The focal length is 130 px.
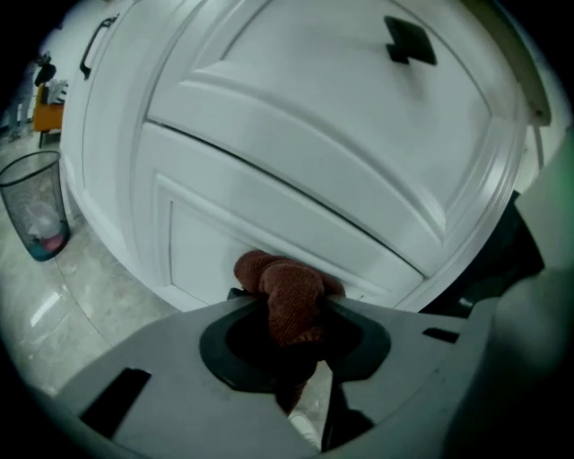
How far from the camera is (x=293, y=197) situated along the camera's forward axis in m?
0.074

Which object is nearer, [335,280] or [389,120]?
[389,120]

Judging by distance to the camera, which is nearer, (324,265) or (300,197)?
(300,197)

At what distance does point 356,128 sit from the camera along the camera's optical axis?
55 mm

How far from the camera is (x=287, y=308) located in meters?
0.076

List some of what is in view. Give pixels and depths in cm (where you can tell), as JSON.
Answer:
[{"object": "dark mesh waste bin", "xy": [36, 215]}, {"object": "bunched reddish-brown textured cloth", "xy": [285, 295], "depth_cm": 8.1}]

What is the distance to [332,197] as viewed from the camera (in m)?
0.072

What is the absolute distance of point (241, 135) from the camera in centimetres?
6.0

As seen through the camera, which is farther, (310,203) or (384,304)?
(384,304)

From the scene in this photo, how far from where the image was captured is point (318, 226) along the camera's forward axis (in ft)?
0.263

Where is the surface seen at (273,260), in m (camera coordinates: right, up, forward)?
(-0.012, -0.024, 0.102)

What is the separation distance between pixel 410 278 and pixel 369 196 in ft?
0.312

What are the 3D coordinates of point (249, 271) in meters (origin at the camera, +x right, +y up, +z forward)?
(-0.030, -0.033, 0.102)

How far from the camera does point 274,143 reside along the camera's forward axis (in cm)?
6.1

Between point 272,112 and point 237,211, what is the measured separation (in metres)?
0.058

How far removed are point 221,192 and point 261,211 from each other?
2.7 cm

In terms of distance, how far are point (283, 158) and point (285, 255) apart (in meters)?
0.062

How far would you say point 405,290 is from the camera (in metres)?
0.103
